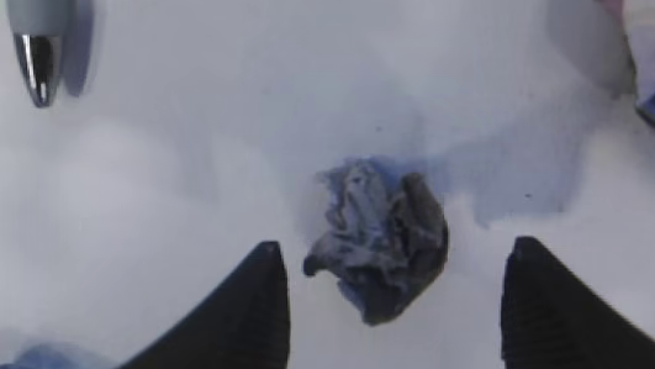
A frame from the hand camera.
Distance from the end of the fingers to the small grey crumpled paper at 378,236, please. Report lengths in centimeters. Approximately 0.5 centimeters.
